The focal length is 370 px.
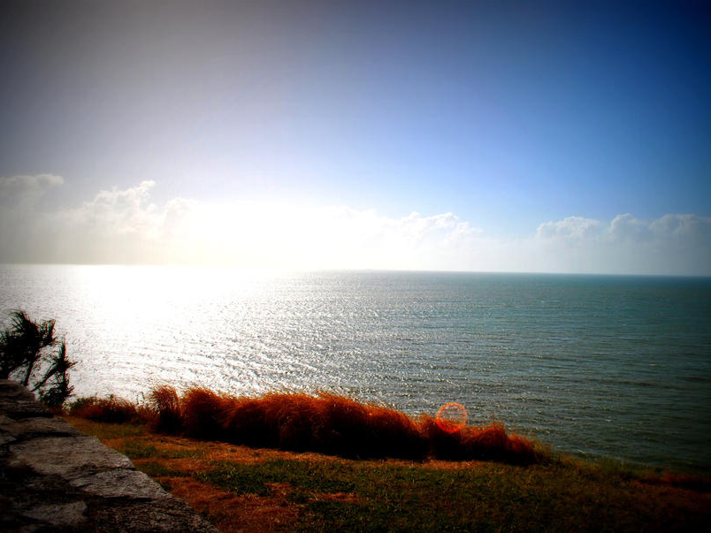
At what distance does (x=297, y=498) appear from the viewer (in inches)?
312

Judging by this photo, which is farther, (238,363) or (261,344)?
(261,344)

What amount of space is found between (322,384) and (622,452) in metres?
23.5

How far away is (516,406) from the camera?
1053 inches

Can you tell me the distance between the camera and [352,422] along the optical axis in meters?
13.6

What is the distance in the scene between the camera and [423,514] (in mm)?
7478

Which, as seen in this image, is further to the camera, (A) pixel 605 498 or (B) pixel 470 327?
(B) pixel 470 327

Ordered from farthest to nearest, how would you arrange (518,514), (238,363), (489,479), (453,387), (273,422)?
(238,363) → (453,387) → (273,422) → (489,479) → (518,514)

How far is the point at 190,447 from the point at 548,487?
435 inches

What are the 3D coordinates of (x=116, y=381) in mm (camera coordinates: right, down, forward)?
(-24367, 11843, 38467)

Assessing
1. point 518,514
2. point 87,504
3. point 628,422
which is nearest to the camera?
point 87,504

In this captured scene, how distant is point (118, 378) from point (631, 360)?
55.0m

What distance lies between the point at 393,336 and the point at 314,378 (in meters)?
21.4

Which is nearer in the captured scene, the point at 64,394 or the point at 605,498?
the point at 605,498

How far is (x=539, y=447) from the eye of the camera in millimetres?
13200

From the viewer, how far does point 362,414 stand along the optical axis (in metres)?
13.9

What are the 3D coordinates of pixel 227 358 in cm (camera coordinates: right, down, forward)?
(-1576, 1151, 4617)

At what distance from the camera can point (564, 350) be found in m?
43.8

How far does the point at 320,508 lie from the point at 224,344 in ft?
165

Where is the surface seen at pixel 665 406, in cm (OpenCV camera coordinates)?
(2270, 1029, 2615)

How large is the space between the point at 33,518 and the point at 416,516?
22.1ft

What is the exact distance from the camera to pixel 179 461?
33.1 ft

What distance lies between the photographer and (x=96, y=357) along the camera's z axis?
4751cm
